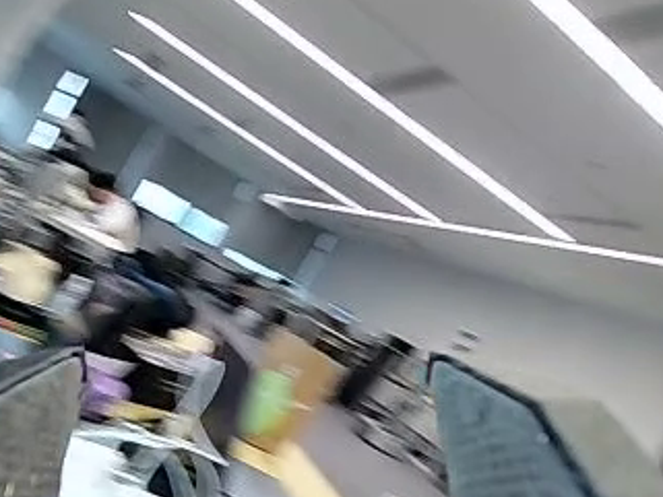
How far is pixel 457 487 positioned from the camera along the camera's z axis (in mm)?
89

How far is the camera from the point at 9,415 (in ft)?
0.226

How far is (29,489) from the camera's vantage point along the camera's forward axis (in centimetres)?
7.3

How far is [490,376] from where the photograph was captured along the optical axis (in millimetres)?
85

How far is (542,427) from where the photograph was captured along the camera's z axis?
0.071 m

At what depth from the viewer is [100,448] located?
0.622 meters
